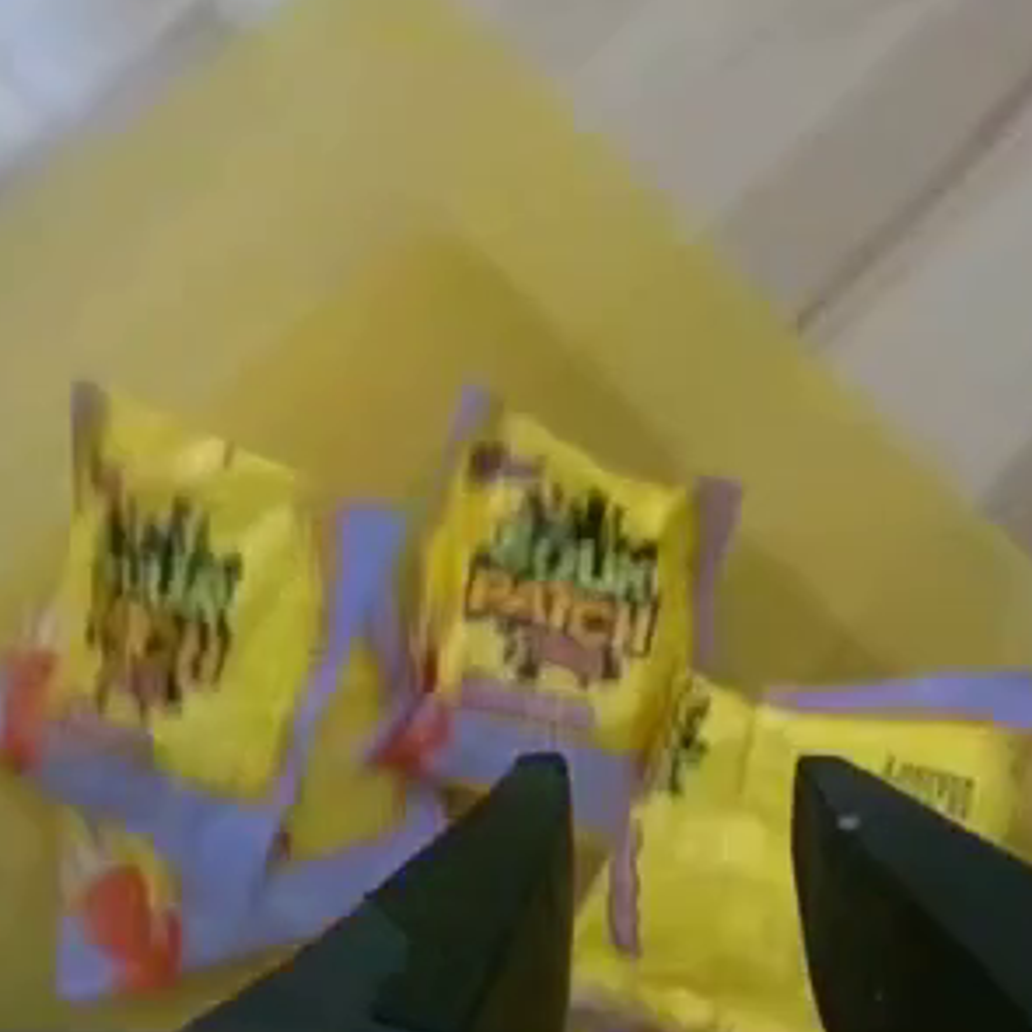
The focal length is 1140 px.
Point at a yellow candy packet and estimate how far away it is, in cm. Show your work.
Position in the image: (568, 561)
Edges: (421, 576), (698, 661)
Apparent size = sqrt((698 - 421)^2 + (661 - 576)^2) = 290 px
Real size ≈ 5.6 cm
Distance = focal length * real size / apparent size = 1140 * 5.6 / 290 = 22.0 cm
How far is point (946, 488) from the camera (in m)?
0.24
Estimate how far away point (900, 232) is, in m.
0.26
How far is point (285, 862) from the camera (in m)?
0.22
